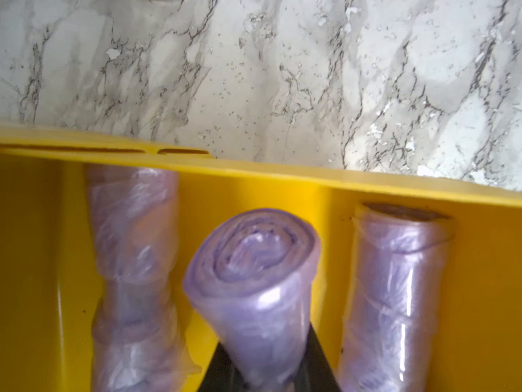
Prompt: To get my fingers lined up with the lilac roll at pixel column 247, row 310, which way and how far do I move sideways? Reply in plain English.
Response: Probably 0.4 cm left.

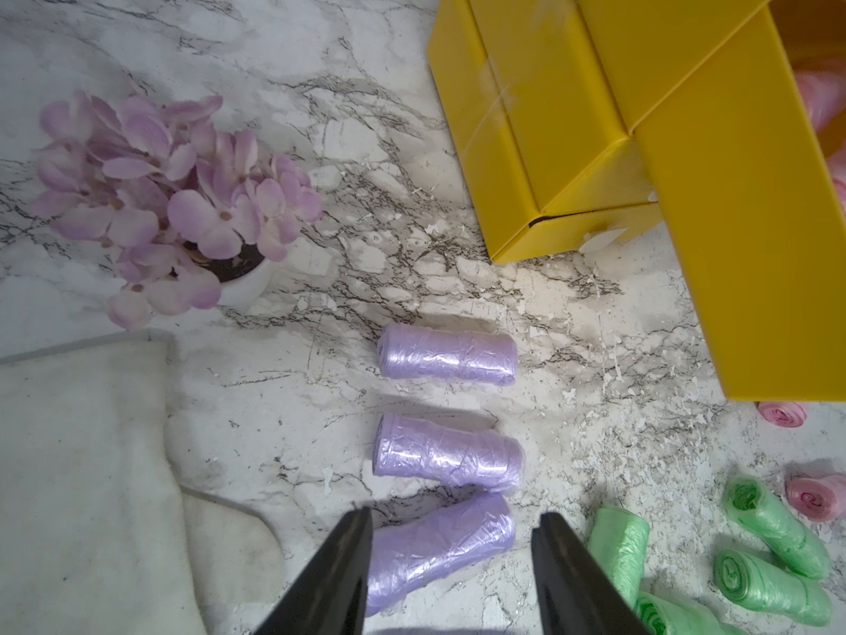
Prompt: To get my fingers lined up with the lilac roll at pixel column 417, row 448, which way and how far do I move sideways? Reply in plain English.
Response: Probably 2.0 cm left.

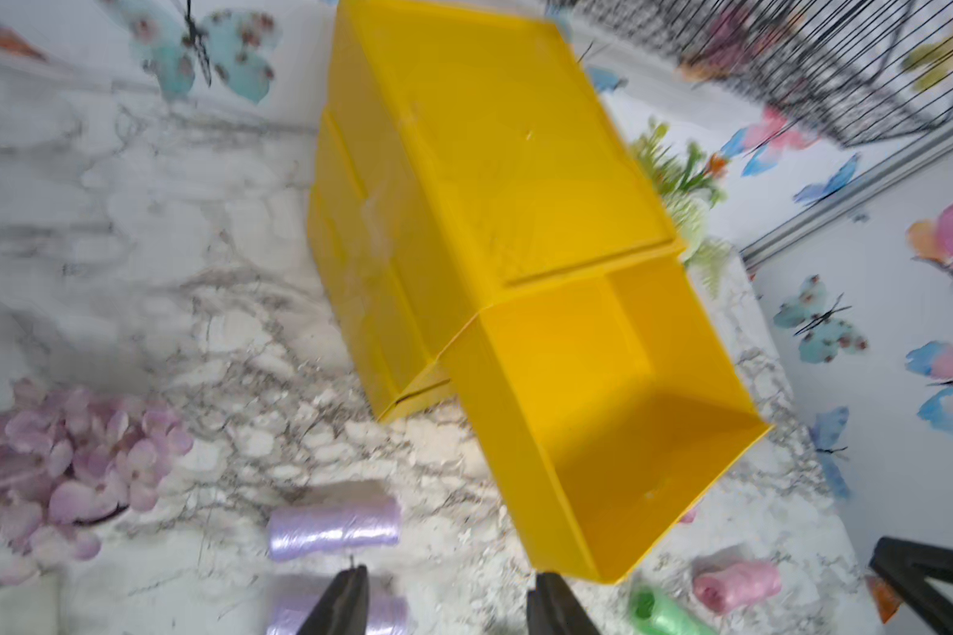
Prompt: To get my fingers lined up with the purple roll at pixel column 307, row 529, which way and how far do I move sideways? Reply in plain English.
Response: Probably 10.3 cm left.

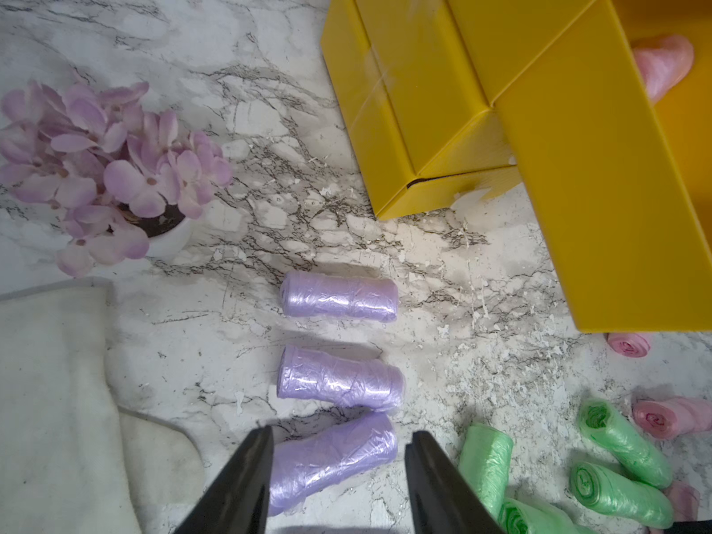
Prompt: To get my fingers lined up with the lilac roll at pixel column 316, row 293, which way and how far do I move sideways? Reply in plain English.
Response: Probably 1.6 cm left.

